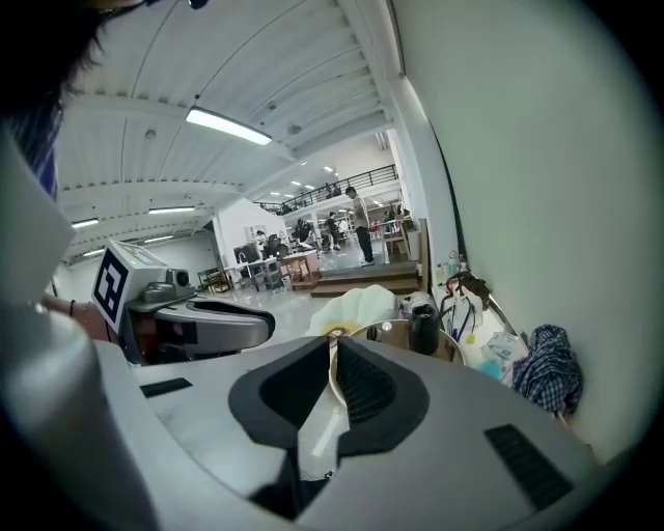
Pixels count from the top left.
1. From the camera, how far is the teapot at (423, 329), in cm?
54 cm
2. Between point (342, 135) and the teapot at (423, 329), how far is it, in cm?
304 cm
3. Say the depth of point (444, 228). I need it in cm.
126 cm
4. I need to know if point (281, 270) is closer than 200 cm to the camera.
No
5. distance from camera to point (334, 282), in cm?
292 cm
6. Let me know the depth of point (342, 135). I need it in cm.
231 cm
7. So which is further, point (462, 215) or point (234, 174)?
Point (234, 174)
